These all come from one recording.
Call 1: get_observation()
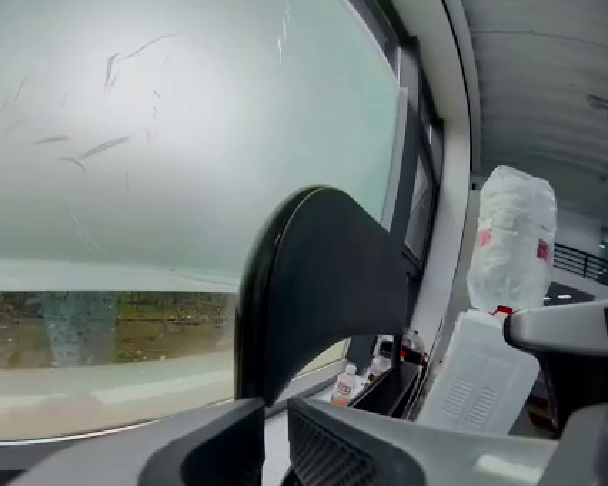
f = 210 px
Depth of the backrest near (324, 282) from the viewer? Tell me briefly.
6.6 inches or so.
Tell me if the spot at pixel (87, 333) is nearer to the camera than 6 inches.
nope
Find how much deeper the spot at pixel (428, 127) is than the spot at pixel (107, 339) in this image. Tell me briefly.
Approximately 64.5 inches.
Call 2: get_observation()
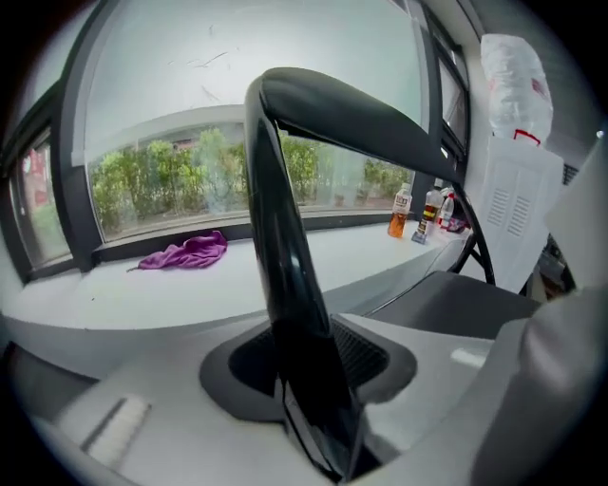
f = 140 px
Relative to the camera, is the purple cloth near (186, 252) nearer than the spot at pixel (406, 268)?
yep
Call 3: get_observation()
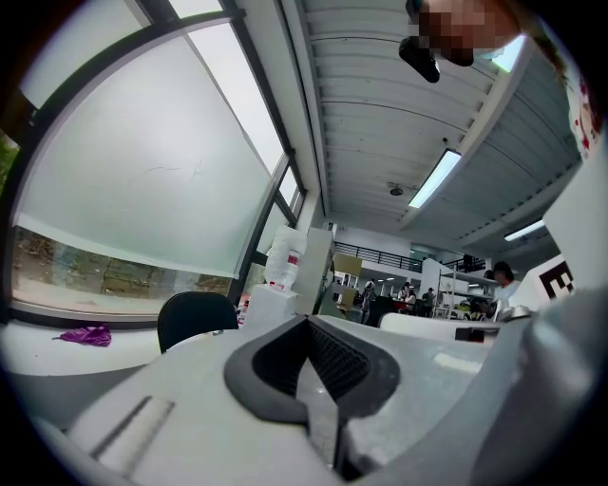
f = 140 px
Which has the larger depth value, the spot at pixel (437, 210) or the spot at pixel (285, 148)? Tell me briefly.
The spot at pixel (437, 210) is further.
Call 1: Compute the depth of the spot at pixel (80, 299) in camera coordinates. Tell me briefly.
The depth is 9.7 inches.
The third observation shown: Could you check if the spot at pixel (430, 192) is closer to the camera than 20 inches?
nope
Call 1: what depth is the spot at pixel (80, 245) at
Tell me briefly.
9.1 inches from the camera.
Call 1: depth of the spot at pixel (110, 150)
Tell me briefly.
Close to 10.2 inches.
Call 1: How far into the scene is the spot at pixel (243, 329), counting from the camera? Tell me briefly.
It's about 4.8 inches away.
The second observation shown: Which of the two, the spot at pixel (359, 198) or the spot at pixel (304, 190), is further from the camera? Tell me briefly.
Looks like the spot at pixel (359, 198).
